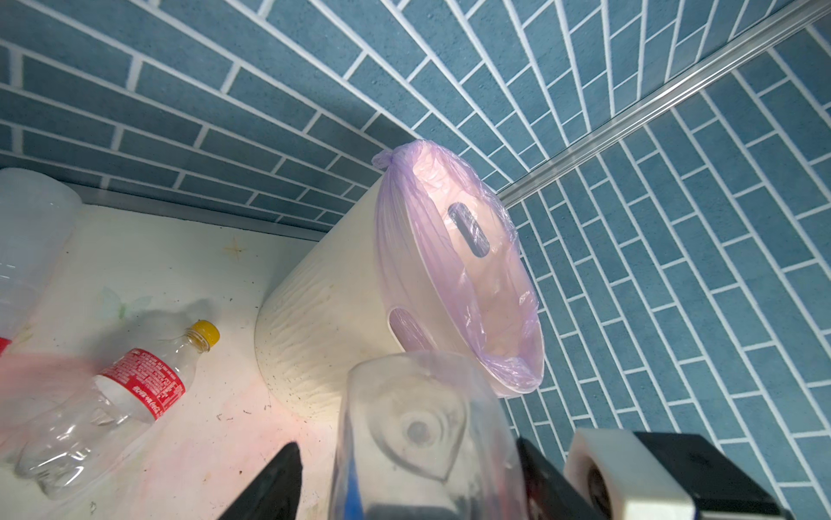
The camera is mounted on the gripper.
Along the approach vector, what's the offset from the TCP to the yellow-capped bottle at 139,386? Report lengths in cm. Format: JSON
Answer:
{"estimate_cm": 12}
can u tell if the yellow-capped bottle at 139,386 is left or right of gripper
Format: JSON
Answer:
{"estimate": "left"}
